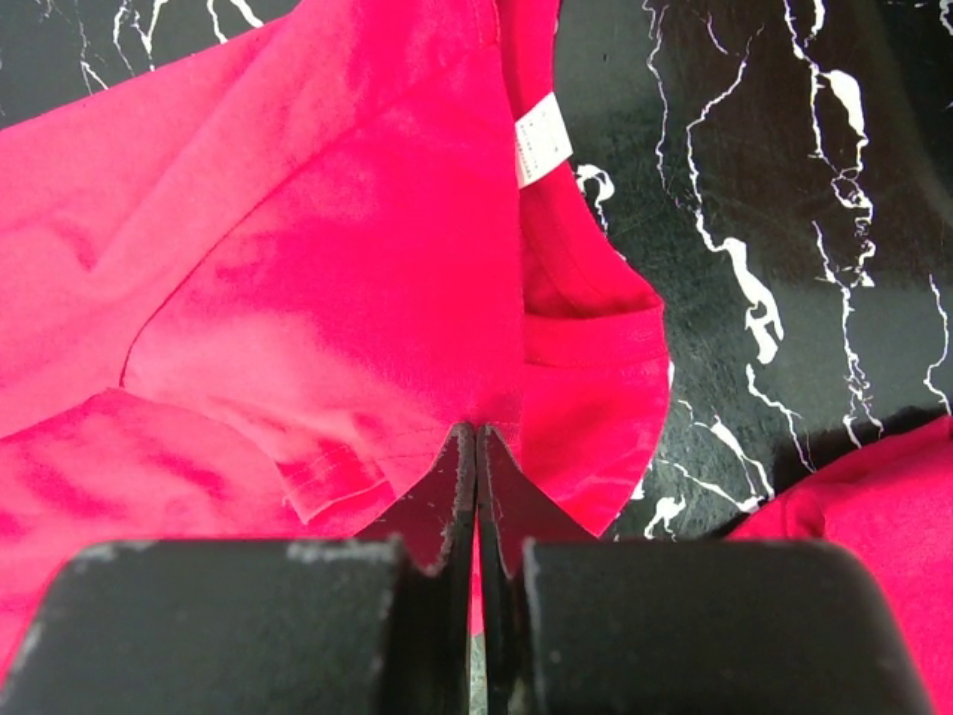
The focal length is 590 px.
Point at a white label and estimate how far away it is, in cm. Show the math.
Position in the image: (544, 148)
Edge pixels: (517, 146), (565, 130)
Apparent size = sqrt((565 - 517)^2 + (146 - 130)^2) = 51 px
Physical size: about 2.0 cm
Distance from the camera = focal length * physical size / apparent size = 590 * 2.0 / 51 = 23.1 cm
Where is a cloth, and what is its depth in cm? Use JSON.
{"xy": [882, 502], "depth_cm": 19.7}
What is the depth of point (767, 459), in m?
0.24
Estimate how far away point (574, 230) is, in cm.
23.3
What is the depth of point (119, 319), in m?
0.26
